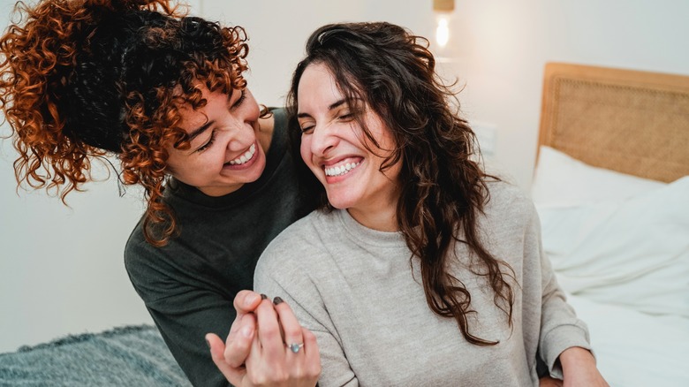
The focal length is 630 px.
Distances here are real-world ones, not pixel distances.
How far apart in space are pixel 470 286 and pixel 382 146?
34 cm

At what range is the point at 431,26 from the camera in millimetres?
2840

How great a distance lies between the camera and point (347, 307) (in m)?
1.20

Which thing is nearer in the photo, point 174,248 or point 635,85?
point 174,248

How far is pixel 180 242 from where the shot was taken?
4.56 ft

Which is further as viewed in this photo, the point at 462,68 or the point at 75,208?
the point at 462,68

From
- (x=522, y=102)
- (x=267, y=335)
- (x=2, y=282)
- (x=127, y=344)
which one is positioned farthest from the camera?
(x=522, y=102)

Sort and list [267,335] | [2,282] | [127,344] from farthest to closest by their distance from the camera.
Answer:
1. [2,282]
2. [127,344]
3. [267,335]

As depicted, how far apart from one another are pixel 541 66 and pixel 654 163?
1.90ft

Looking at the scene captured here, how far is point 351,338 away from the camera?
3.92 feet

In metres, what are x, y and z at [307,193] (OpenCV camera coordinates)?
(-0.08, 0.00, 1.41)

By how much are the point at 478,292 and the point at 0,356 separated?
125cm

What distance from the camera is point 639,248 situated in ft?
6.21

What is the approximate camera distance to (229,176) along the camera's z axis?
1.30m

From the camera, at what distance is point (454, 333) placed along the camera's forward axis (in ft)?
4.02

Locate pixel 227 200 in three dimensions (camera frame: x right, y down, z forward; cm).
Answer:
(-26, 1, 142)

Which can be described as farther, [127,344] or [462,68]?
[462,68]

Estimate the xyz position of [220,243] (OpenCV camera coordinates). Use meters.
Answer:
(-0.28, 0.11, 1.42)

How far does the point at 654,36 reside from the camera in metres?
2.17

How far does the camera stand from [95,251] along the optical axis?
2.30 m

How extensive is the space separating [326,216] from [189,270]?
34 centimetres

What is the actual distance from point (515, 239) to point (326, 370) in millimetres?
483

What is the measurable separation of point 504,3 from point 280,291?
1837 millimetres
